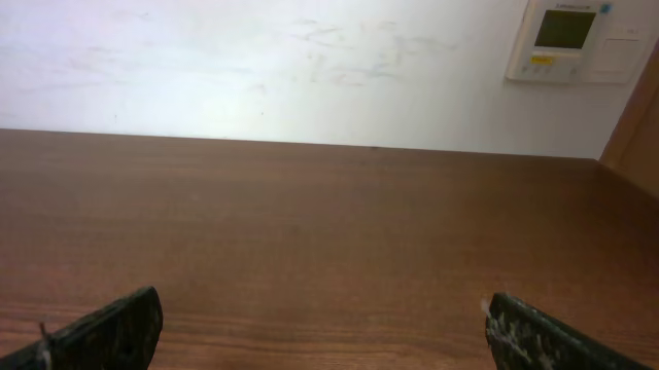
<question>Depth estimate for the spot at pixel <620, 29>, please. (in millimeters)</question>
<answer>Estimated at 528 millimeters.</answer>
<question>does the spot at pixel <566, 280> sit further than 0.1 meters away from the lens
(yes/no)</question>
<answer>Yes</answer>
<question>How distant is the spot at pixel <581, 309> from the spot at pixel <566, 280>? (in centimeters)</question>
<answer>I get 4.2 centimeters.</answer>
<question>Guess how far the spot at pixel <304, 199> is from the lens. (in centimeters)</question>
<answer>I'd say 46.0 centimeters.</answer>
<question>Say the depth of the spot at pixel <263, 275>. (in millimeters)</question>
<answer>333 millimeters, roughly.</answer>
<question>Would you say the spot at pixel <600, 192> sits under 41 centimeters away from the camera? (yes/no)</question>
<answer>No</answer>
